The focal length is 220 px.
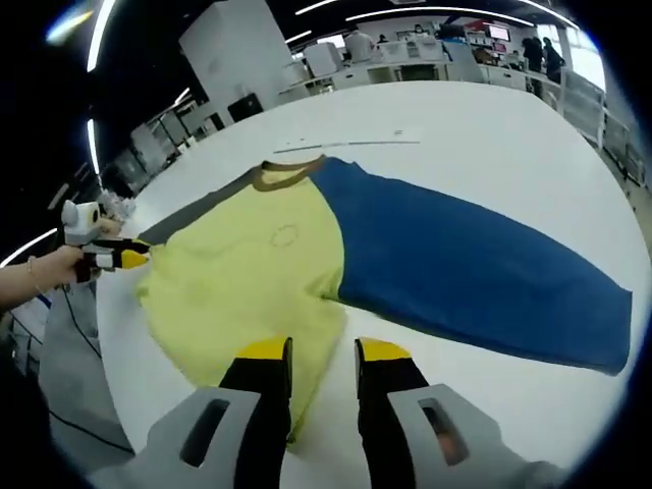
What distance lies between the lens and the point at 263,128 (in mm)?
644

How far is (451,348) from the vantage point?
4.09 inches

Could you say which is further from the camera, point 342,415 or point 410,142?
point 410,142

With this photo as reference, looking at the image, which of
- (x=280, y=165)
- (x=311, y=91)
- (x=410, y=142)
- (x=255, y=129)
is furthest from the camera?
(x=311, y=91)

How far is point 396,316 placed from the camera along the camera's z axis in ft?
0.430

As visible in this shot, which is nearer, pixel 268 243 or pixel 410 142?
pixel 268 243

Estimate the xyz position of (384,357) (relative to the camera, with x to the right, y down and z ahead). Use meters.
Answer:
(0.028, 0.050, 0.085)

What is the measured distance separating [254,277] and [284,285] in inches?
1.53

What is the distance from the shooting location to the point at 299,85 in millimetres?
1930

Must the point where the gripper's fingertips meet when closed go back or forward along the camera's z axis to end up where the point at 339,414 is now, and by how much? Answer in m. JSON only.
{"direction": "back", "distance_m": 0.027}

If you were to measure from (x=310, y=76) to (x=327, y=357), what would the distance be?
8.954ft

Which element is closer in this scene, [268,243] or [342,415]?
[342,415]

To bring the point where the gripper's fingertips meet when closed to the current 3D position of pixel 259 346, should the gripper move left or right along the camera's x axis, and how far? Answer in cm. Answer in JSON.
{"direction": "left", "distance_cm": 4.2}

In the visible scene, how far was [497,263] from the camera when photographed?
0.398ft

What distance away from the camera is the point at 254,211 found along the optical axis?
277mm

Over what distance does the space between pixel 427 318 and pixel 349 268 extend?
69mm

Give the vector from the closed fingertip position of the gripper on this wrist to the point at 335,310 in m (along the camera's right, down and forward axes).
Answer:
(-0.002, -0.010, 0.017)

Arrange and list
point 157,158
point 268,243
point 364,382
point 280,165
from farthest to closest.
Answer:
point 157,158 → point 280,165 → point 268,243 → point 364,382

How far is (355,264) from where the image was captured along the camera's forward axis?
0.165 metres

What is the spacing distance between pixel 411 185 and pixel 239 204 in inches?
9.43

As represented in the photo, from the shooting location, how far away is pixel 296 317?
0.152 metres

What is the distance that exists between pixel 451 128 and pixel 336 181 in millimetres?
228

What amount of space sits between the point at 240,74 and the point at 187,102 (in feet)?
7.414

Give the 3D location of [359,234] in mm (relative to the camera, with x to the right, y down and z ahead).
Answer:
(31, -9, 184)

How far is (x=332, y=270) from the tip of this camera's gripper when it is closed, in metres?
0.053

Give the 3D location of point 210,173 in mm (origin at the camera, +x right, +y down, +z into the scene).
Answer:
(-312, -198, 520)

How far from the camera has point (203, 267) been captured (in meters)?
0.239
